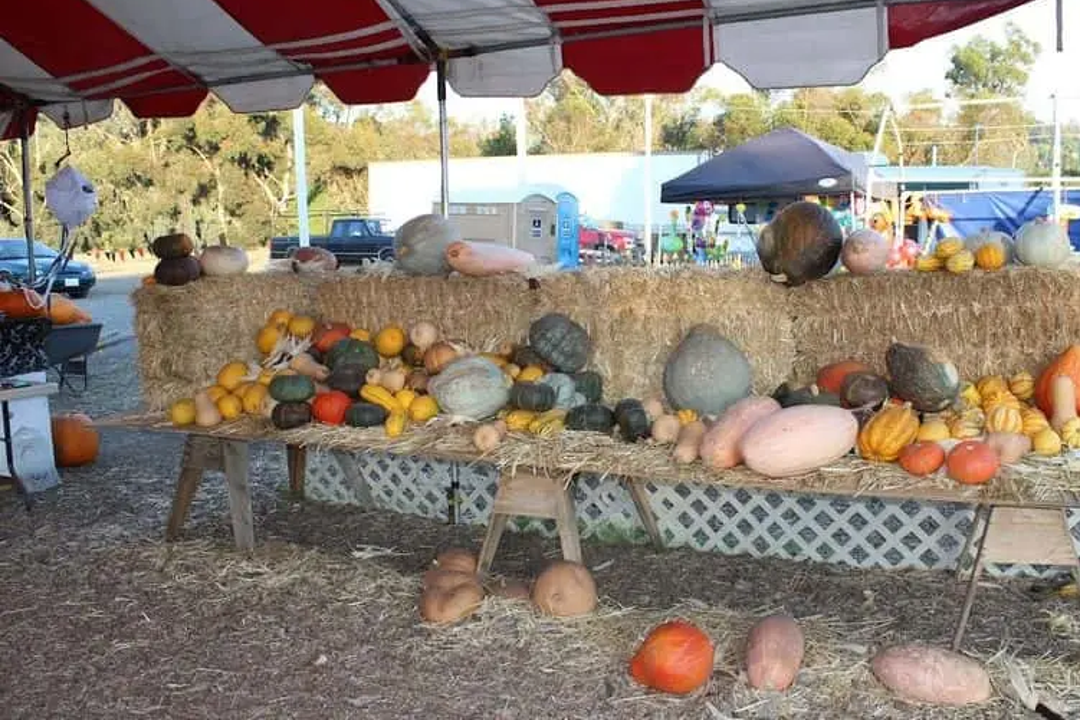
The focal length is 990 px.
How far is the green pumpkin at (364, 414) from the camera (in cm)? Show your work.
Opposite edges: (346, 411), (387, 417)
Physical span: about 20.9 cm
Span in the image = sqrt((387 - 346)^2 + (417 - 411)^2) = 41 px
Distance from the camera = focal length * physical span / span in the image = 990 * 20.9 / 41 = 504.7 cm
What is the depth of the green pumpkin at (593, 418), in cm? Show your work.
Opposite edges: (565, 416), (615, 421)
Physical span: about 23.7 cm
Span in the image = sqrt((615 - 565)^2 + (421 - 416)^2) = 50 px
Distance from the camera = focal length * physical span / span in the image = 990 * 23.7 / 50 = 469.3 cm
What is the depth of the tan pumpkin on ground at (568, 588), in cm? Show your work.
Opposite edges: (530, 590), (597, 590)
Physical span: about 28.9 cm
Span in the image = 597 - 530 = 67 px
Distance from the camera = focal length * physical span / span in the image = 990 * 28.9 / 67 = 427.0 cm
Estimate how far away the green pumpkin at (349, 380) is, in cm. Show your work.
Opposite edges: (325, 380), (366, 380)
Physical span: about 21.4 cm
Span in the image = 366 - 325 = 41 px
Distance from the camera = focal length * physical span / span in the image = 990 * 21.4 / 41 = 516.7 cm
